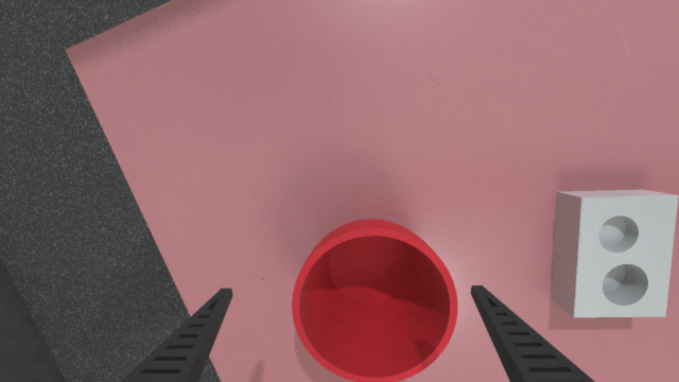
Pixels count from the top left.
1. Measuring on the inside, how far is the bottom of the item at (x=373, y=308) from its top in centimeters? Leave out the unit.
7.5
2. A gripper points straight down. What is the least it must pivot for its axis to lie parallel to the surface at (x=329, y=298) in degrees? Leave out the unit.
16
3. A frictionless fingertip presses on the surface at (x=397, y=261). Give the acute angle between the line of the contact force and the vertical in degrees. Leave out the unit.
0
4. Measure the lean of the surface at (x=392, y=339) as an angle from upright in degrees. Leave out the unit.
9
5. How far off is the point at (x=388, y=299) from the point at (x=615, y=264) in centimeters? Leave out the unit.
17.1
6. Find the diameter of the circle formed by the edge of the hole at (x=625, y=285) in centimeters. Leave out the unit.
3.3
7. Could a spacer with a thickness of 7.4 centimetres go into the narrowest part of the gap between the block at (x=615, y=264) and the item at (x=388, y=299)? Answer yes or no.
yes
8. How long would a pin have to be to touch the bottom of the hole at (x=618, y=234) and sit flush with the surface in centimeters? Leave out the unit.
1.2
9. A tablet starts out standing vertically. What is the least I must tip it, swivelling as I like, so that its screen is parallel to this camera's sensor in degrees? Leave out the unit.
82
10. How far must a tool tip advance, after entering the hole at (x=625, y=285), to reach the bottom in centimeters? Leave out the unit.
2.2
